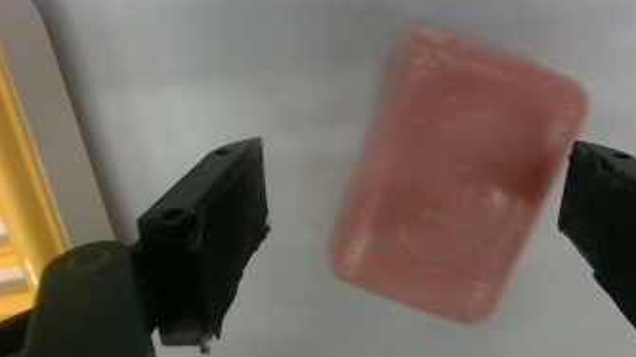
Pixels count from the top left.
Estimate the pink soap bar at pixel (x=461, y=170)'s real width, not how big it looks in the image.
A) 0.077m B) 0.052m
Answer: B
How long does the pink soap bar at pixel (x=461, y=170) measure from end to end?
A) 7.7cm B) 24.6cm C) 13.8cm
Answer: A
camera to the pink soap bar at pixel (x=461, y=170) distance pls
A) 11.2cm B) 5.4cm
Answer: A
